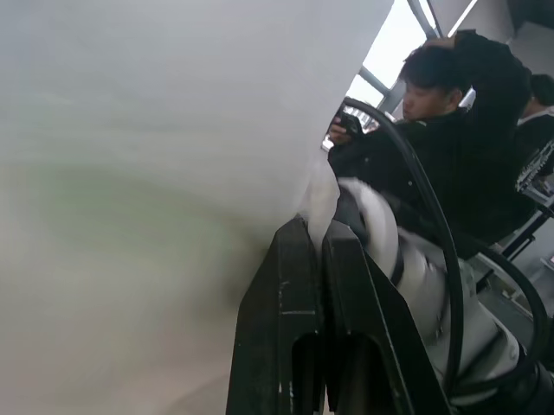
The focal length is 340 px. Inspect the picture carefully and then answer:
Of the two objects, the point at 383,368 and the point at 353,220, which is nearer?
the point at 383,368

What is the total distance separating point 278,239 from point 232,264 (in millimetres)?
15

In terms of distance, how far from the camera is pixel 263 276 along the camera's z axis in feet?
0.240

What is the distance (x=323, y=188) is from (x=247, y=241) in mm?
23

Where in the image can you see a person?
(450,112)

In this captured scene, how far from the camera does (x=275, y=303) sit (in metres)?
0.065

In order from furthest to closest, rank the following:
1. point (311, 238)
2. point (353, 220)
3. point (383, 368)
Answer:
point (353, 220) → point (311, 238) → point (383, 368)

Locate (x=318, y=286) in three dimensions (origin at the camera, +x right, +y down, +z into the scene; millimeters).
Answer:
(8, 16, 70)

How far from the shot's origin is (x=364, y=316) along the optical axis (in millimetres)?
61

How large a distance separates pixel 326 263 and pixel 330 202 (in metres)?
0.016

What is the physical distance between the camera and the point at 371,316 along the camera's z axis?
0.061m

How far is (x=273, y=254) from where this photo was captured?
7.8 cm

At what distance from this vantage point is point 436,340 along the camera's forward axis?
17.7 cm

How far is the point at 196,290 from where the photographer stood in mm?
85

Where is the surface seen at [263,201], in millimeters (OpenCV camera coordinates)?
(-4, -2, 84)

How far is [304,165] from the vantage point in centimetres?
8.5
